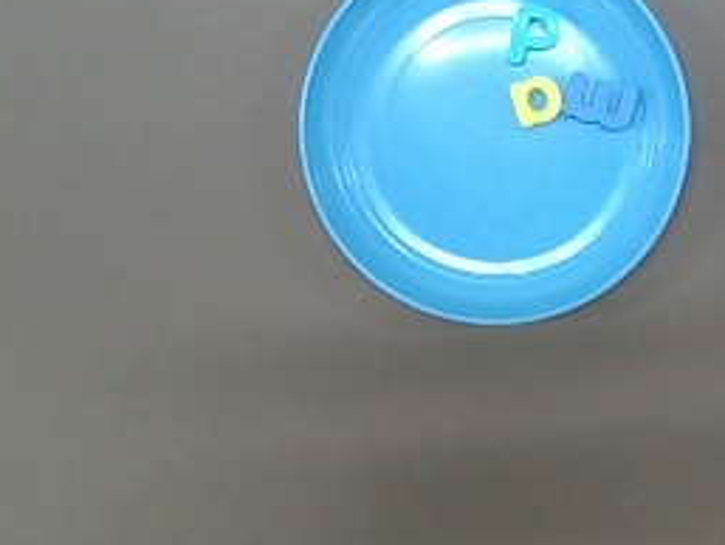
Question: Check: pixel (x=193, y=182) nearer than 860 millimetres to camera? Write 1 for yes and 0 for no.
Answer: 1

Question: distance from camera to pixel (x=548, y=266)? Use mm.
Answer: I'd estimate 567 millimetres.

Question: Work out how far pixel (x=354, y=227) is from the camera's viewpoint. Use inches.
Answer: Looks like 22.6 inches.

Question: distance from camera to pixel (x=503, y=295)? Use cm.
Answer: Roughly 56.9 centimetres from the viewpoint.

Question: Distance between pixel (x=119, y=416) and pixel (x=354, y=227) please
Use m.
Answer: I'd say 0.173 metres.

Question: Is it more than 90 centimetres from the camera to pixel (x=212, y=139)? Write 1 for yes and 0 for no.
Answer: 0

